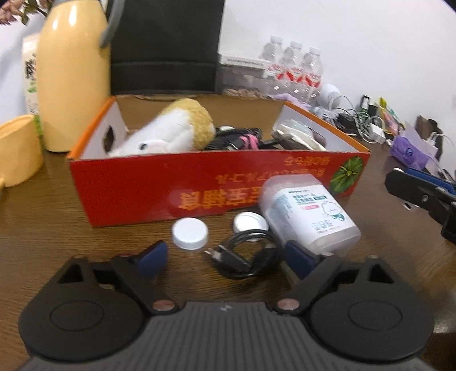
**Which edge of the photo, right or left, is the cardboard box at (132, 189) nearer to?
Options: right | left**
left

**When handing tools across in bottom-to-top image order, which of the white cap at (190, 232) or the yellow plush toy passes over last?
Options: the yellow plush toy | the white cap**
the yellow plush toy

